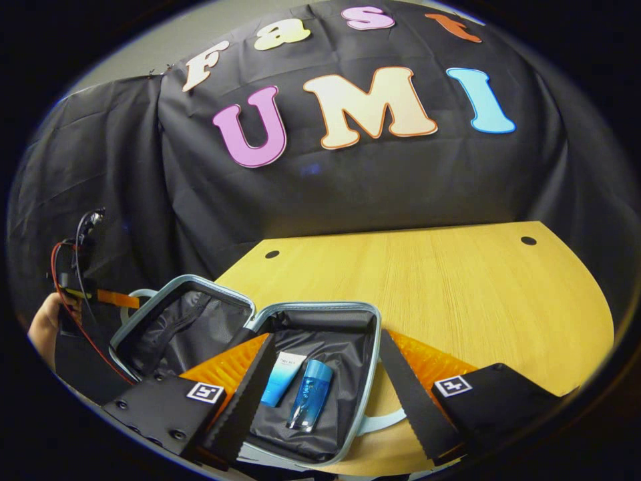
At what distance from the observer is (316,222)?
766 mm

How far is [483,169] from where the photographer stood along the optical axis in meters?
0.514

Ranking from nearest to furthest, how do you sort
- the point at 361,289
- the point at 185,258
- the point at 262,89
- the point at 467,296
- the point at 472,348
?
1. the point at 472,348
2. the point at 467,296
3. the point at 361,289
4. the point at 262,89
5. the point at 185,258

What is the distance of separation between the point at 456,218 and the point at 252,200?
0.746m

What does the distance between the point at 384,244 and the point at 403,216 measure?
14.1cm

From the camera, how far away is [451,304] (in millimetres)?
353

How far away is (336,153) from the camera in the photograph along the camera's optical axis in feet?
2.060

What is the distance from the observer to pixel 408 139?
21.81 inches

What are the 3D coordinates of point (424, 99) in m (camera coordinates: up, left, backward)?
(0.509, -0.323, -0.475)

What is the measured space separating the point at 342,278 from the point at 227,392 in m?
0.463

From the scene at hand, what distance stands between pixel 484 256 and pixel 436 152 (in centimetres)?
38.3

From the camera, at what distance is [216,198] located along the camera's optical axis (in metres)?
0.810

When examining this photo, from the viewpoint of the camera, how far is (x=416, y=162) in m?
0.582

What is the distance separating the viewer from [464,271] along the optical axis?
430 millimetres

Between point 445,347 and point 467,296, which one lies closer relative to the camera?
point 445,347

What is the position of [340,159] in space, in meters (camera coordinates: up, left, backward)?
(0.291, -0.064, -0.635)

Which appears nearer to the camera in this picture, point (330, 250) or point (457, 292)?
point (457, 292)

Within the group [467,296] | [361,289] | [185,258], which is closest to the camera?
[467,296]

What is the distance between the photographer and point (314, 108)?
0.566 metres

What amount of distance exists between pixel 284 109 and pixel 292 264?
22.97 inches

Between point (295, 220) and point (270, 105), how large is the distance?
0.483 m

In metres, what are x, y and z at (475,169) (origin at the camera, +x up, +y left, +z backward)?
(0.268, -0.500, -0.526)
